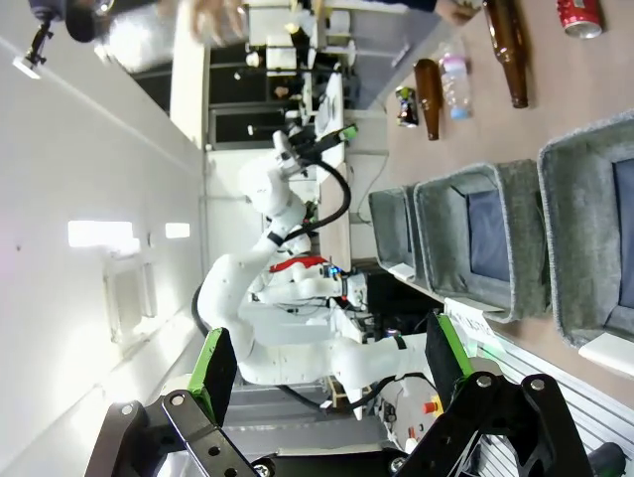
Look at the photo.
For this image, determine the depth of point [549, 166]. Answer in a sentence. The distance between the lens and point [549, 166] is 12.1 in.
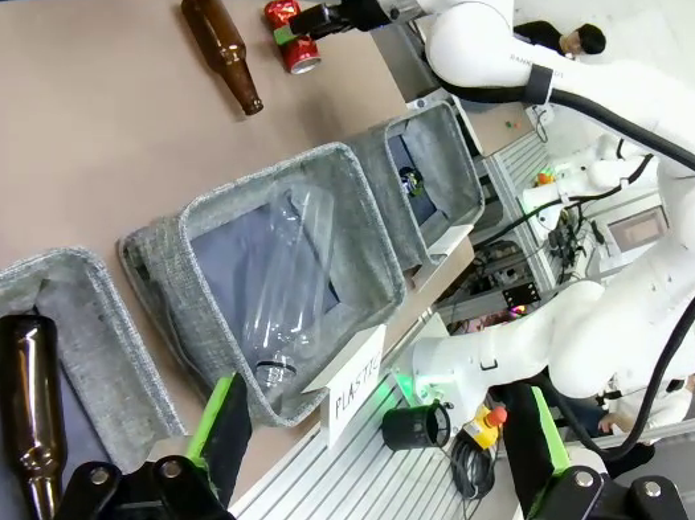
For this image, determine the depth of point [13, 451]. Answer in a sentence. The distance between the lens and point [13, 451] is 10.6 in.
